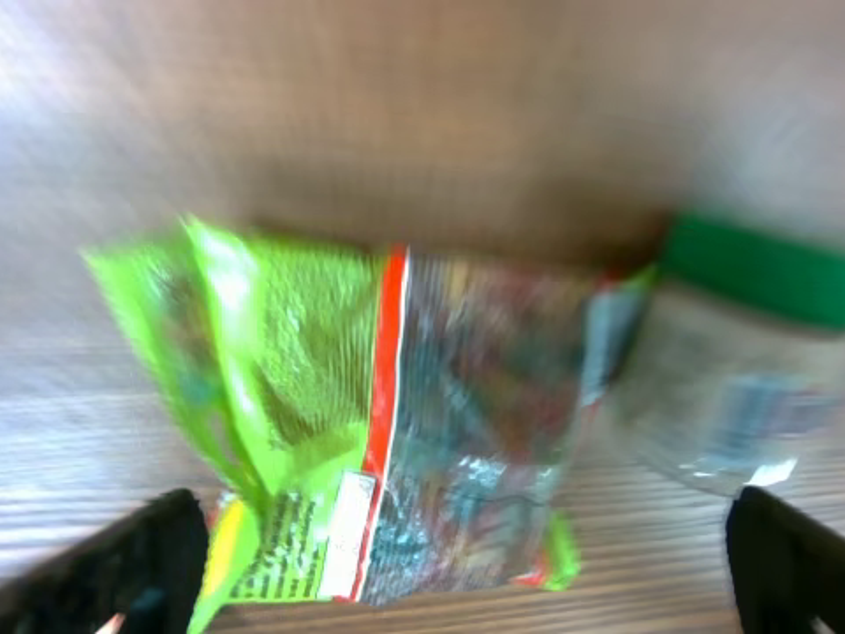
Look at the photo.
Aligning the claw with the green lid located at (807, 279) in the gripper frame takes 95 mm right and 12 mm up.
Moving straight along its axis, the tool tip reaches the level of the green lid located at (807, 279) after 77 mm.
